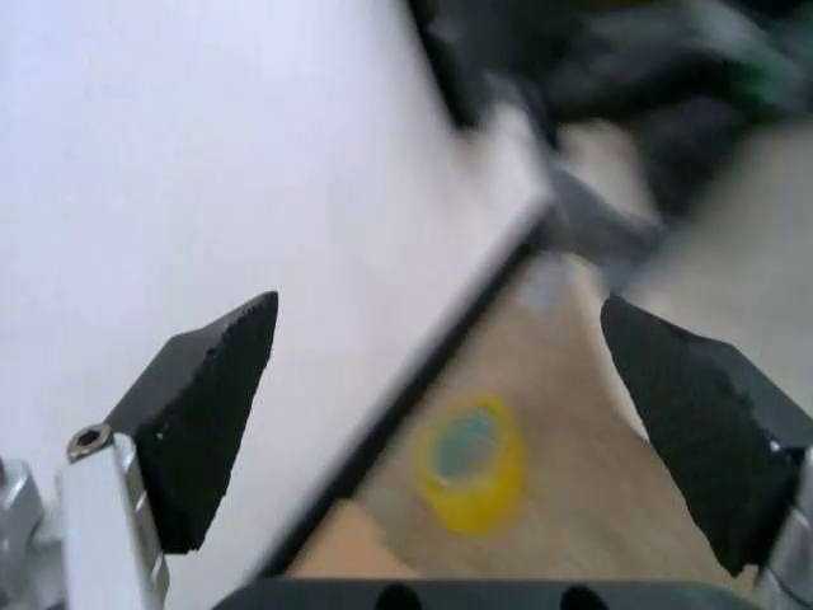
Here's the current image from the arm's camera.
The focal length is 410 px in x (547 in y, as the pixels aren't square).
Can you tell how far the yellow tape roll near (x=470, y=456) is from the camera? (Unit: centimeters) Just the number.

45.2

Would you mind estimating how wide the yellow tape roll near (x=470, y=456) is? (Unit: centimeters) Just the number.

11.7

